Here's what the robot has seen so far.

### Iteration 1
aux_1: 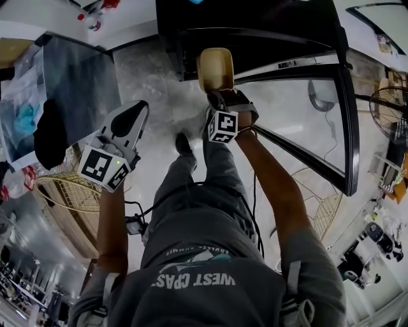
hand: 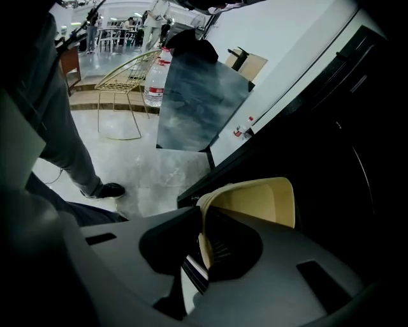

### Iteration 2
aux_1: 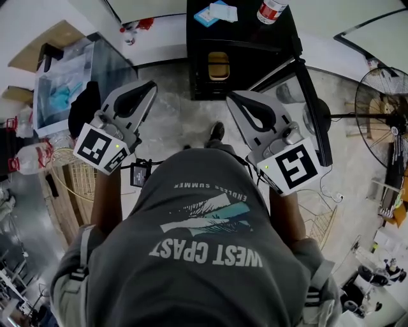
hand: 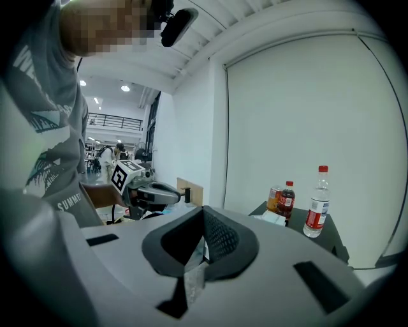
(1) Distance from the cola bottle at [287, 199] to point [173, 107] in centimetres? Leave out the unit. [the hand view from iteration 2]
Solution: 200.3
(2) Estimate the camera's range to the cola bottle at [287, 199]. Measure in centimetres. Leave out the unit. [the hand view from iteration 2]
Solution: 27.6
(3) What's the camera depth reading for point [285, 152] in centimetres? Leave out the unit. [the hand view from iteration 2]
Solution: 62.1
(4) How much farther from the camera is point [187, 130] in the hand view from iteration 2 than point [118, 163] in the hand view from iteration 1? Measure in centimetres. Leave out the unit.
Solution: 60.8
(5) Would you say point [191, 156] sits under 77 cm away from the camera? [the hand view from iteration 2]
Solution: No
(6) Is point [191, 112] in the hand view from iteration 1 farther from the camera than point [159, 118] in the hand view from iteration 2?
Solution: No
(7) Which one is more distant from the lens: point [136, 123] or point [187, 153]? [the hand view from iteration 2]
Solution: point [136, 123]
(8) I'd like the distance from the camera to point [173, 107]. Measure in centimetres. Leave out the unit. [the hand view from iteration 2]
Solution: 164.0
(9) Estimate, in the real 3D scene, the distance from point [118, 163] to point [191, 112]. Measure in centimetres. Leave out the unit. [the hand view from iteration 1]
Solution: 73.1
